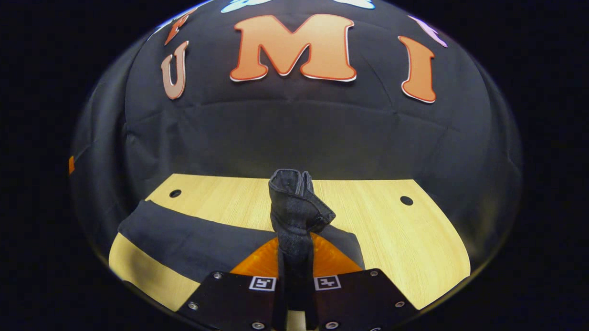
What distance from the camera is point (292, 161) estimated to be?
1.737 feet

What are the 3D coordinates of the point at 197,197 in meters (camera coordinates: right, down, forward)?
(-0.350, 0.129, 0.462)

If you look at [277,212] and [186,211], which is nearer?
[277,212]

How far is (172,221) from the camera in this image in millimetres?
318

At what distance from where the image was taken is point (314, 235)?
129 millimetres

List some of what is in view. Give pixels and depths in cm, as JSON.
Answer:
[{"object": "jeans", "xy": [296, 210], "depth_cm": 13.0}]

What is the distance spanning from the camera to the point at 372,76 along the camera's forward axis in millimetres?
325

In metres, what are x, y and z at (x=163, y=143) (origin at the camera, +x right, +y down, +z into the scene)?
(-0.643, -0.130, 0.533)

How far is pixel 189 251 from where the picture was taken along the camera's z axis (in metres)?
0.238

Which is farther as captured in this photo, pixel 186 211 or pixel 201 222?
pixel 186 211

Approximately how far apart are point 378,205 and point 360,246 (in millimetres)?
187

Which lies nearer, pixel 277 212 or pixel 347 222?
pixel 277 212

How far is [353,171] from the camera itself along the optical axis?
1.748 ft

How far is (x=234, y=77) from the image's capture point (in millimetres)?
367

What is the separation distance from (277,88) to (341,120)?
21.6 cm

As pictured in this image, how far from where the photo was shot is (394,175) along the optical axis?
0.533 metres

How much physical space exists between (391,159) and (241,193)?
0.563m

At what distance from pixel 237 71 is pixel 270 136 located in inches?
10.51
